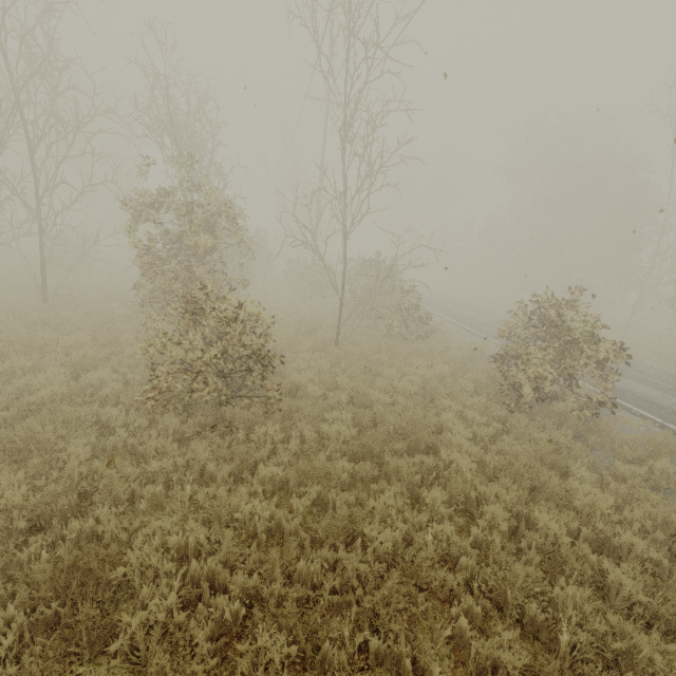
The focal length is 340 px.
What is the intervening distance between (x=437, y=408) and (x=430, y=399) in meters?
1.01

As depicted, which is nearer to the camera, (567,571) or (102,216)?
(567,571)

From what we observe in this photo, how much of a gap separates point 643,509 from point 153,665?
6.81m

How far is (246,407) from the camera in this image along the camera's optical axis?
6.71 metres

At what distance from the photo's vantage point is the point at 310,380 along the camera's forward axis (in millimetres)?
8961

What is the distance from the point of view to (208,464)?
5336mm

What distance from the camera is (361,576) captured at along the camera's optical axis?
4.00 meters

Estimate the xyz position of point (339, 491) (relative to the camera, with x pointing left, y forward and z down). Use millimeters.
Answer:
(-25, 5234, 2380)

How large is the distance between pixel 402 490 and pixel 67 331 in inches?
418

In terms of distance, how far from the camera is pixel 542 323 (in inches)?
368

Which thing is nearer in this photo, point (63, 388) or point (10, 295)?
point (63, 388)

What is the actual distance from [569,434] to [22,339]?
42.9 feet

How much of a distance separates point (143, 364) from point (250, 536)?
5.67 meters

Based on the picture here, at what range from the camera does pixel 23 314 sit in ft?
34.7

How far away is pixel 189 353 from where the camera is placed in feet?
19.5

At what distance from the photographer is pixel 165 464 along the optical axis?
5.17m

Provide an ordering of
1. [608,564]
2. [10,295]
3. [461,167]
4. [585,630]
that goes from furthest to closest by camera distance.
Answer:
[461,167]
[10,295]
[608,564]
[585,630]

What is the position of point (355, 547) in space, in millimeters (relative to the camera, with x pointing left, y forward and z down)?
(-222, 4297, 2665)

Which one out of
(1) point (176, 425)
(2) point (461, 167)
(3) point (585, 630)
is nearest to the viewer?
(3) point (585, 630)

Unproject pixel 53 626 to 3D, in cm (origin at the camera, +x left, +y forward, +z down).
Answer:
(277, 329, 281)

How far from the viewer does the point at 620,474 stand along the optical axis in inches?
265

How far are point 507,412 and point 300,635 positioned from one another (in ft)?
23.7

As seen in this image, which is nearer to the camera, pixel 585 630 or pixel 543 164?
pixel 585 630
